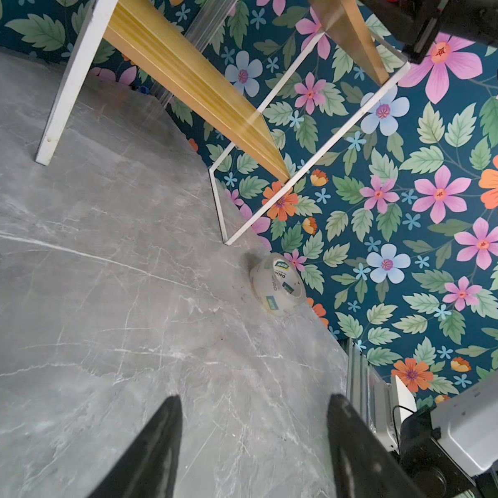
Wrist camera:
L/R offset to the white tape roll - 1.5 inches right
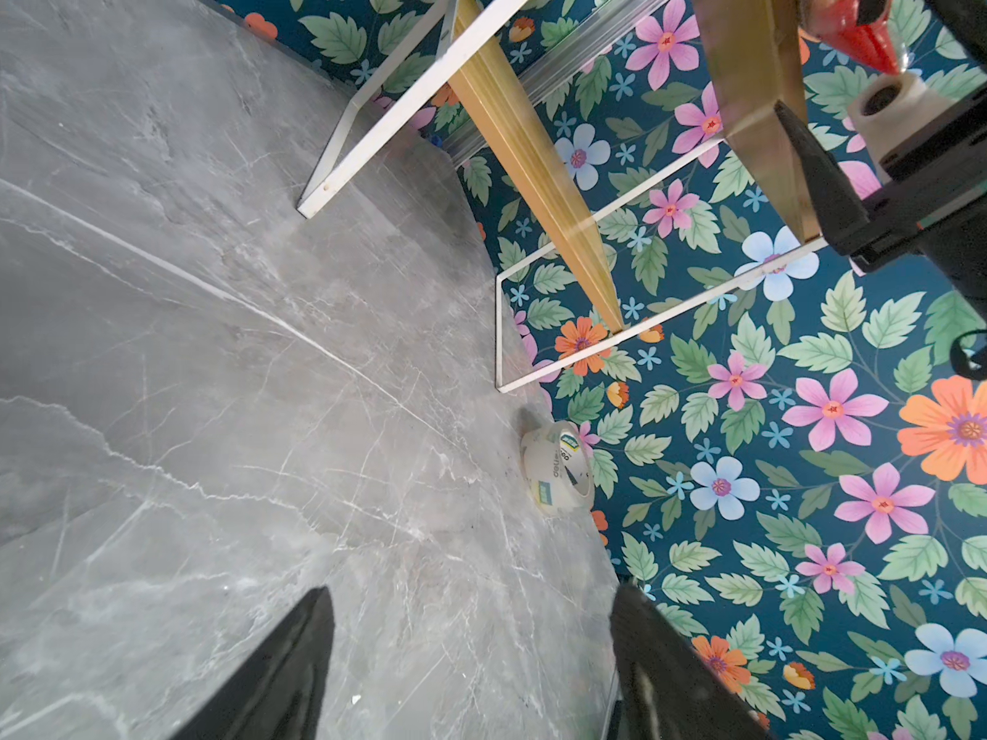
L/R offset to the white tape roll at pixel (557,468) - 3.7 inches right
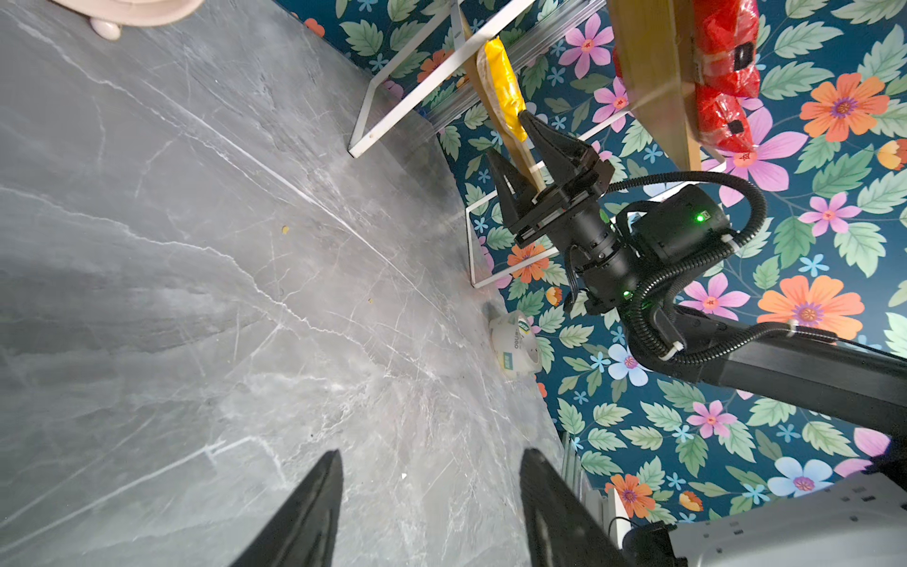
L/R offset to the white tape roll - 5.2 inches right
